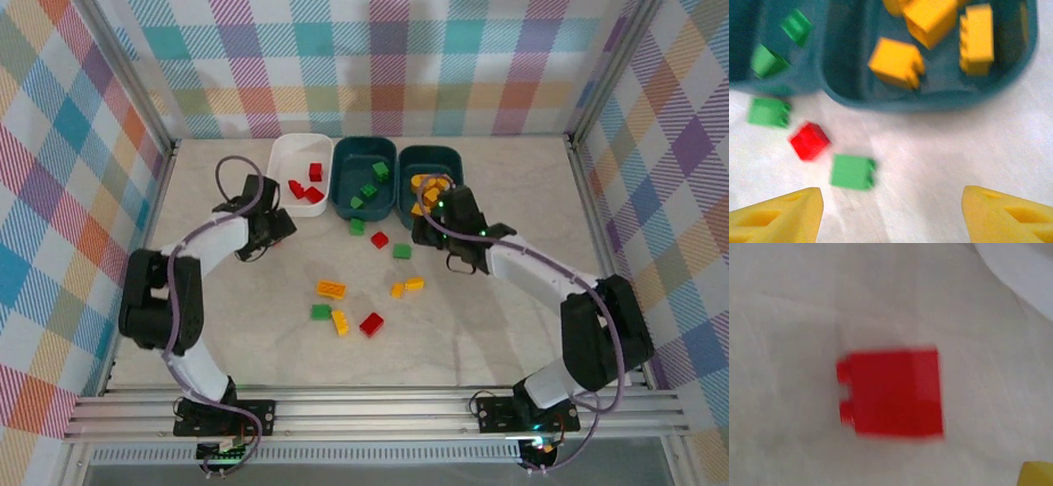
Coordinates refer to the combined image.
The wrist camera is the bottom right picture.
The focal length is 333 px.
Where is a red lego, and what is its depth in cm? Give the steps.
Location: (892, 392)
Opposite edges: (887, 349), (892, 437)
Apparent size = √((892 - 887)² + (437 - 349)²) = 88 px
True size ≈ 3.1 cm
Distance = focal length · true size / apparent size = 333 · 3.1 / 88 = 11.7 cm
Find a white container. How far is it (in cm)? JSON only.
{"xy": [1036, 277], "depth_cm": 14.6}
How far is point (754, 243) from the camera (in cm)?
13.3
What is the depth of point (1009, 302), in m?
0.15
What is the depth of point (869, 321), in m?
0.14
